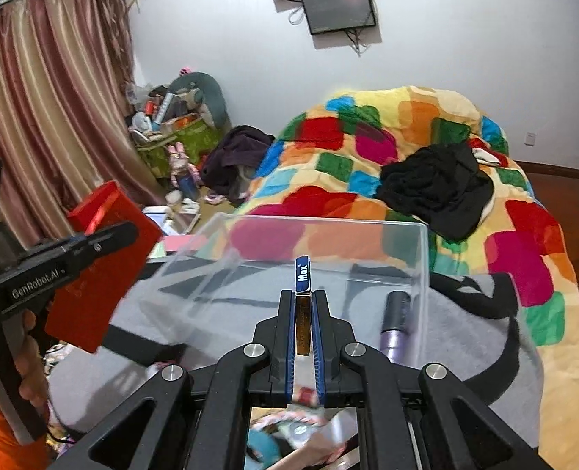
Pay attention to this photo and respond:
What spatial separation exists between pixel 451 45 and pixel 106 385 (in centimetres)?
192.2

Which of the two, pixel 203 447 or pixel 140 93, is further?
pixel 140 93

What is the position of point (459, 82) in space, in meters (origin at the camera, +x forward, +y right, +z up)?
(1.156, 1.039, 0.945)

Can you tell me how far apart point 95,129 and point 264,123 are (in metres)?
1.255

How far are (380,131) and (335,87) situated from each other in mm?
960

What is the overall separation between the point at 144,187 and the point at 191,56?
3.485 feet

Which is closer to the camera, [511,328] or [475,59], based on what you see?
[511,328]

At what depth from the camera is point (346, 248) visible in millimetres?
287

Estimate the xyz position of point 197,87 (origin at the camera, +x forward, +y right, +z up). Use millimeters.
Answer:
(1601, -677, 1070)

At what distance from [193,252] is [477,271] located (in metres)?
0.468

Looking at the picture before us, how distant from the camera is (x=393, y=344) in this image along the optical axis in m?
0.195

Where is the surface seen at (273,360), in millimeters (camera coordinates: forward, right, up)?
(76, -5, -39)

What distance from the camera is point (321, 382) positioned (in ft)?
0.227

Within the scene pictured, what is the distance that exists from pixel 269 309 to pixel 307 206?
0.307 metres

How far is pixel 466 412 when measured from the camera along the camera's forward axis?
4.6 cm

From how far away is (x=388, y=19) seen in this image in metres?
1.047

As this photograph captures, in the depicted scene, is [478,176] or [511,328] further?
[478,176]

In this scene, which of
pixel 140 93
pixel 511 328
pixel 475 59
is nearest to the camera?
pixel 511 328

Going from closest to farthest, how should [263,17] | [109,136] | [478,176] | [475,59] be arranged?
[478,176], [475,59], [263,17], [109,136]

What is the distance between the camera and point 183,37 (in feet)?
4.712

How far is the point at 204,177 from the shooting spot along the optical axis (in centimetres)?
101.2

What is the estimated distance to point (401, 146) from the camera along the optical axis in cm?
73.5

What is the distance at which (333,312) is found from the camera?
0.867 feet
